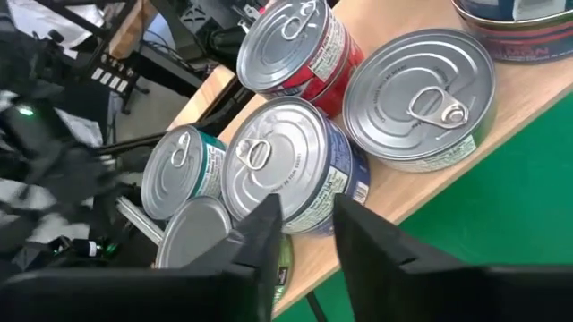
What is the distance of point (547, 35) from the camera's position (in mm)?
141

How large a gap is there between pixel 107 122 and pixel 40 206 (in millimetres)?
3579

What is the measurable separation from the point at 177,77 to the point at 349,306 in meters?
1.610

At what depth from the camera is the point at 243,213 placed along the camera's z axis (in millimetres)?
187

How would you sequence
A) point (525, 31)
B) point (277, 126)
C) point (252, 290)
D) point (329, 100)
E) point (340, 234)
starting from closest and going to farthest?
1. point (252, 290)
2. point (340, 234)
3. point (525, 31)
4. point (277, 126)
5. point (329, 100)

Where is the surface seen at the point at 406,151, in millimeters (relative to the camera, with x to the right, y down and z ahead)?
(69, -4, 166)

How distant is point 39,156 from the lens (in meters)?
0.311

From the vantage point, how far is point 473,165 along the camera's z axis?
0.175 m

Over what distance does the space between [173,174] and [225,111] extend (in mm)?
322

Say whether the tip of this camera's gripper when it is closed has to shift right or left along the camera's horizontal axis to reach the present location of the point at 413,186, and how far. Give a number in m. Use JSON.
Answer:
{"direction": "right", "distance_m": 0.072}

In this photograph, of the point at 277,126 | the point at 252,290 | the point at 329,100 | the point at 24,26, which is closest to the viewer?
the point at 252,290

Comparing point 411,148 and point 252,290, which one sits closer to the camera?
point 252,290

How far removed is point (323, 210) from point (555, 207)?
223mm

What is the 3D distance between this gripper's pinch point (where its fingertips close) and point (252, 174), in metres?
0.092

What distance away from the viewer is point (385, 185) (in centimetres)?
19.7

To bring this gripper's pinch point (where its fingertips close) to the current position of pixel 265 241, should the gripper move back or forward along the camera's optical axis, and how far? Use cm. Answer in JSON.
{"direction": "back", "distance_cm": 4.1}

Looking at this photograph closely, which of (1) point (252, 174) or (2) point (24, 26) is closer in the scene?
(1) point (252, 174)

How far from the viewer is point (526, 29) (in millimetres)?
140

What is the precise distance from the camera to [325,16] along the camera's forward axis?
0.196 metres

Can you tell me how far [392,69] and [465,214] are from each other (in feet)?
0.626

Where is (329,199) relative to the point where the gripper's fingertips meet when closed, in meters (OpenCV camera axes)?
(0.017, 0.006, 0.065)

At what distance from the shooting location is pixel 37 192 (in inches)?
12.31

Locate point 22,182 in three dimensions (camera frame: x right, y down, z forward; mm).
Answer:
(-280, 26, 309)

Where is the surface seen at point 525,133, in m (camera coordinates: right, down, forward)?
(0.234, -0.024, 0.279)

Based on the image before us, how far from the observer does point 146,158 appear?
15.51 inches

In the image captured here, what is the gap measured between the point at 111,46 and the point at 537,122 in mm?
1622

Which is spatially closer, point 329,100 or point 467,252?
point 329,100
